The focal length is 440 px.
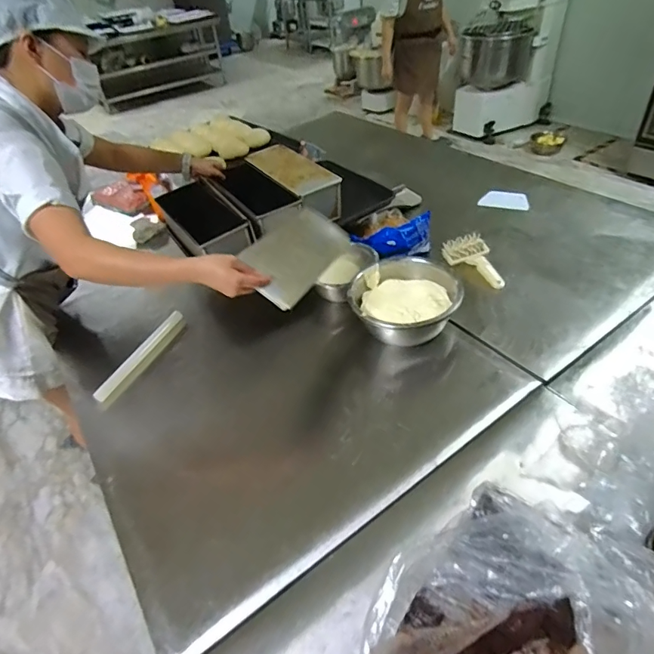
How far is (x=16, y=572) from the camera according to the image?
5.071 ft

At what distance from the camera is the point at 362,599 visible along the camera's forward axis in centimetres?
64.8

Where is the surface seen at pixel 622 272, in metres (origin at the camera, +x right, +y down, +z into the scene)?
(0.748, -0.138, 1.114)

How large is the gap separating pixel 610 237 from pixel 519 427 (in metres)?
0.75

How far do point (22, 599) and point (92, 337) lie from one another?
978 mm

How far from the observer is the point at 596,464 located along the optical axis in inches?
28.06

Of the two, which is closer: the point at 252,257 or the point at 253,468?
the point at 252,257

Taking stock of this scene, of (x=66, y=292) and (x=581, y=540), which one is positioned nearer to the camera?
(x=581, y=540)

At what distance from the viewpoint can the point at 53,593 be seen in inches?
57.41

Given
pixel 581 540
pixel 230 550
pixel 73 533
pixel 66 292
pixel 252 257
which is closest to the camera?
pixel 581 540

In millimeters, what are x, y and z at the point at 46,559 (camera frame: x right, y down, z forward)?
(-968, 804, 1520)

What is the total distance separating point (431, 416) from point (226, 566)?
0.45 meters

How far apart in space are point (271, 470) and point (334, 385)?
27.0 centimetres

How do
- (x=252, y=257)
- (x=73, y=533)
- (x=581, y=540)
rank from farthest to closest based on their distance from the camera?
(x=73, y=533), (x=252, y=257), (x=581, y=540)

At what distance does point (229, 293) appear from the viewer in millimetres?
760

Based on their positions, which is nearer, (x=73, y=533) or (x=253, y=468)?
(x=253, y=468)

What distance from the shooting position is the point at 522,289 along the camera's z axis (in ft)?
3.67

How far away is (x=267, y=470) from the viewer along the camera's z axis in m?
0.97

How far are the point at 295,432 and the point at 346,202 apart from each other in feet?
2.58

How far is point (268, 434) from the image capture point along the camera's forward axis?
1038 mm

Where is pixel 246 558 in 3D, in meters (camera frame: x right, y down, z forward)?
(-0.128, 0.369, 0.702)

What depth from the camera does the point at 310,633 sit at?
617mm

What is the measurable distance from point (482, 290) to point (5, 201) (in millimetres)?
1068
